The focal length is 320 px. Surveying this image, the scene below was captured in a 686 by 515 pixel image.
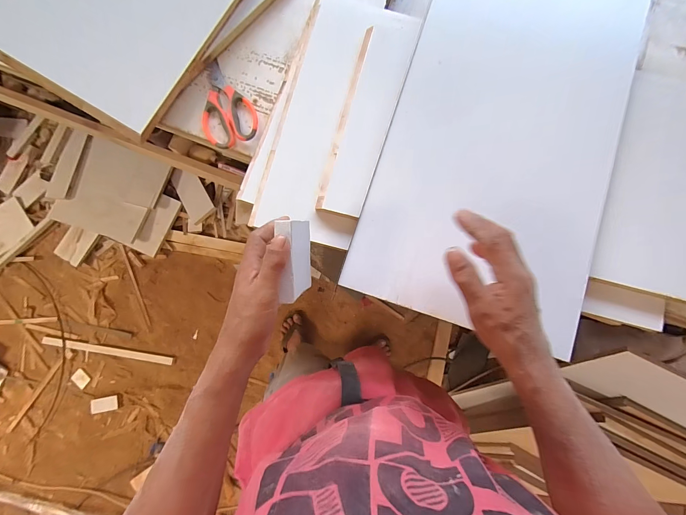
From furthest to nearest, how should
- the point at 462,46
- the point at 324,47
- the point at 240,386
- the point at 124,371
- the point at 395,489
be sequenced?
the point at 124,371 → the point at 324,47 → the point at 462,46 → the point at 240,386 → the point at 395,489

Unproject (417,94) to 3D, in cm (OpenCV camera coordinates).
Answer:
(10.0, -22.1, 42.2)

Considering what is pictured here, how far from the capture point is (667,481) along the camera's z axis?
669 mm

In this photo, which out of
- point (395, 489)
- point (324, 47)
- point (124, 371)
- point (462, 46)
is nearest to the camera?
point (395, 489)

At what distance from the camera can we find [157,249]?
1.243 metres

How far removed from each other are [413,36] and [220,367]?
0.478 meters

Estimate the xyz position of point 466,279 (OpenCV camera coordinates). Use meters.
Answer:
(0.109, 0.020, 0.280)

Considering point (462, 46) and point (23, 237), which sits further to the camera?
point (23, 237)

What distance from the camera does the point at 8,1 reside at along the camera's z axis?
0.456 m

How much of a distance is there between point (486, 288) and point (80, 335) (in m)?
1.540

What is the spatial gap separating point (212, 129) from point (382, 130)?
27.7 centimetres

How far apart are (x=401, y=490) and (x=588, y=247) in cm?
35.6

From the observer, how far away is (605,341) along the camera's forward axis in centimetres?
108.6

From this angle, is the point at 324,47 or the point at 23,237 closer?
the point at 324,47

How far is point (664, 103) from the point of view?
0.479 meters

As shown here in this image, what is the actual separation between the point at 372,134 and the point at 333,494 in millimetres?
388

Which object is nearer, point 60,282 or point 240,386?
point 240,386

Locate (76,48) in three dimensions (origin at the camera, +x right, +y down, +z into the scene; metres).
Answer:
(-0.468, -0.367, 0.545)

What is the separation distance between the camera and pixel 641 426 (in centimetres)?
65.9

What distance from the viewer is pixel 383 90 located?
43.2 cm

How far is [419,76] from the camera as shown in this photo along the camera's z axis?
0.423 metres

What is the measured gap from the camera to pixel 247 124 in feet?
1.648

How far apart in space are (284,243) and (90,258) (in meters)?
1.369
